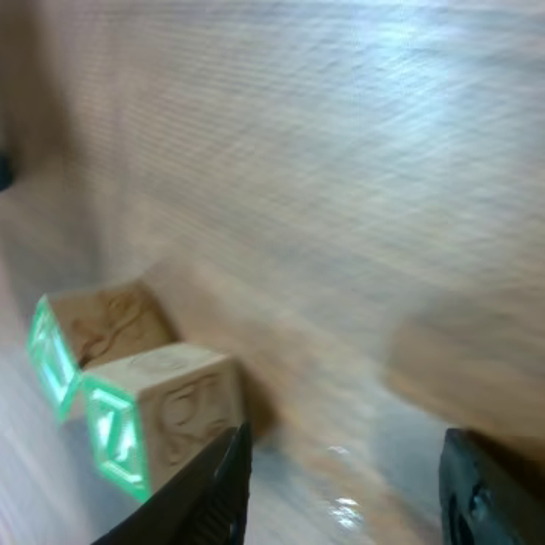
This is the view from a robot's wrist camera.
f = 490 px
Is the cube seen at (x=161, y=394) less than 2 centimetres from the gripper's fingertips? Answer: nope
